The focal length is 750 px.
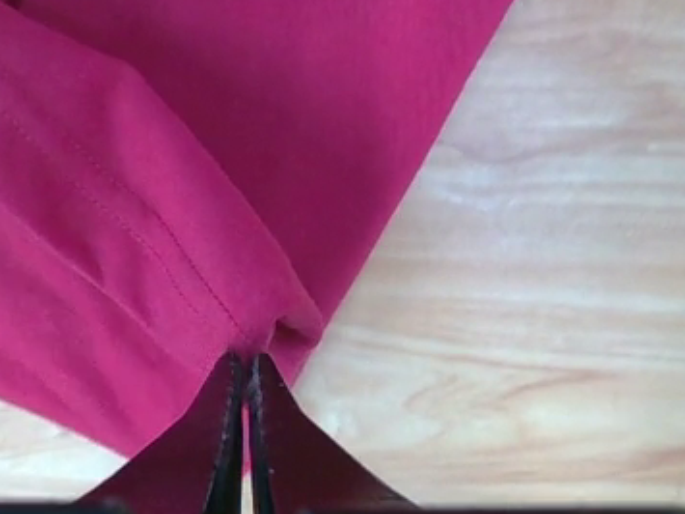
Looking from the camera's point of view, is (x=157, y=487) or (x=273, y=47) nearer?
(x=157, y=487)

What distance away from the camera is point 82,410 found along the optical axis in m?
0.22

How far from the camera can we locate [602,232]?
203 millimetres

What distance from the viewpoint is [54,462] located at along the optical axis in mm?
233

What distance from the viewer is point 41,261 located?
0.642 feet

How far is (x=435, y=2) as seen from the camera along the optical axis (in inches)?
7.22

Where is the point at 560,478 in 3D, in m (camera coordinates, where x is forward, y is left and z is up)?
(0.228, -0.064, -0.065)

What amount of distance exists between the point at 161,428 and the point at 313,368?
1.85 inches

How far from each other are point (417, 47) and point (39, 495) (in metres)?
0.18

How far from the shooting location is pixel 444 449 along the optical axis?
22.6 cm

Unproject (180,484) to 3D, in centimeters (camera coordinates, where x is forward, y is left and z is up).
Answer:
(8.2, 1.8, -2.5)

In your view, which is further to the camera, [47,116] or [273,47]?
[273,47]

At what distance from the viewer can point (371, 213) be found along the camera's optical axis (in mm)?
201

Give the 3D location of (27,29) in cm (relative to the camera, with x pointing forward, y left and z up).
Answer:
(17.0, 7.4, 5.4)

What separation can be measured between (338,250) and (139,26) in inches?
3.07

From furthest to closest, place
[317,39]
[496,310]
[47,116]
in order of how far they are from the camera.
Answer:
[496,310] > [317,39] > [47,116]

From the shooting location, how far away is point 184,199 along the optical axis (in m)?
0.16

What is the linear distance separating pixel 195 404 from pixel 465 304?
114 mm

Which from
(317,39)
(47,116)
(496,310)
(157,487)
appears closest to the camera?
(157,487)

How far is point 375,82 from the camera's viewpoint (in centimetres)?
19.0

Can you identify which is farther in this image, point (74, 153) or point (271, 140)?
point (271, 140)

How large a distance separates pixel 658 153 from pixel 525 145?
1.27 inches
